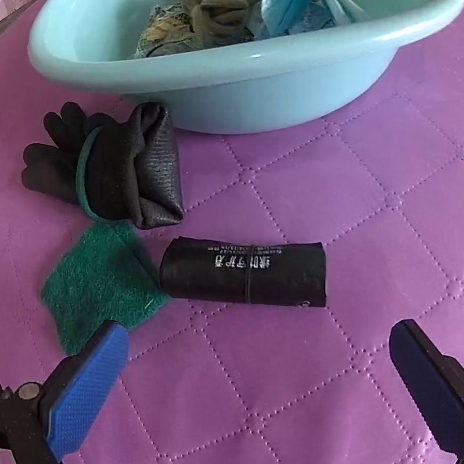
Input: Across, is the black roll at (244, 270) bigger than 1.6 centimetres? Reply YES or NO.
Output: YES
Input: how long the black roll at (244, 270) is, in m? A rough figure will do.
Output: The true length of the black roll at (244, 270), not its pixel size, is 0.08 metres.
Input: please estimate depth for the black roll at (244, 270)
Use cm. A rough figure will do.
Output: The camera sees the black roll at (244, 270) at a depth of 14 centimetres.
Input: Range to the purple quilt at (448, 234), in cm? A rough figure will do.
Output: The distance between the lens and the purple quilt at (448, 234) is 15 centimetres.
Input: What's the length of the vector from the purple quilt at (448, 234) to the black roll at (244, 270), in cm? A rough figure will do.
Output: A string stretched from the purple quilt at (448, 234) to the black roll at (244, 270) would measure 11 centimetres.
